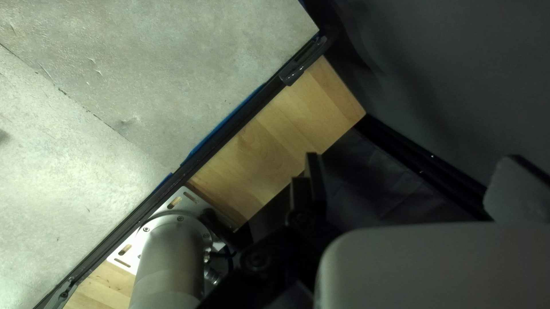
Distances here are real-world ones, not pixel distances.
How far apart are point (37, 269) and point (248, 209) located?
0.350 m

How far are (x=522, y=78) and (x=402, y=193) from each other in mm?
341

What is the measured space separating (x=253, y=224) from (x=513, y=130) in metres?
0.438

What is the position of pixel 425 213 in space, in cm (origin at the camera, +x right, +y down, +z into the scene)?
(26.4, 10.2, 53.4)

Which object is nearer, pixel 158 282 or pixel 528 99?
pixel 528 99

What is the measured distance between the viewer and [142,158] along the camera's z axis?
0.456 m

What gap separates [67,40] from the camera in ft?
1.233

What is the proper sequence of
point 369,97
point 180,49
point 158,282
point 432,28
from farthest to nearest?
point 369,97 → point 180,49 → point 158,282 → point 432,28

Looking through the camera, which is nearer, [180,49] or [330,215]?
[180,49]

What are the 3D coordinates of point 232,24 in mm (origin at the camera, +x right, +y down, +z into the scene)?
(-57, -175, 410)

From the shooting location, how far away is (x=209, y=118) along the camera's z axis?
453 millimetres

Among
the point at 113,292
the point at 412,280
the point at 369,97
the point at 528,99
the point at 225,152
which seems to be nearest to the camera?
the point at 412,280

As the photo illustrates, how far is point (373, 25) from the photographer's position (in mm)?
460

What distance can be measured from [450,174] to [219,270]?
1.475ft

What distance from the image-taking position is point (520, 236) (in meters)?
0.078

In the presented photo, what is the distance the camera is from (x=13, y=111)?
394mm

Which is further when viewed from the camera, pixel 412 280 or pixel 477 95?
pixel 477 95

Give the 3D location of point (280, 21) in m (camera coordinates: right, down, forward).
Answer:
(0.008, -0.184, 0.421)

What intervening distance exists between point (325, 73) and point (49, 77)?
1.226 feet

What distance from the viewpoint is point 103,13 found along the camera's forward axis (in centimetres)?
37.3

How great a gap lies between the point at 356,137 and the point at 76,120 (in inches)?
24.55

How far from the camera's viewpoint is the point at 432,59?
15.43 inches

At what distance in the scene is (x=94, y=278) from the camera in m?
0.523
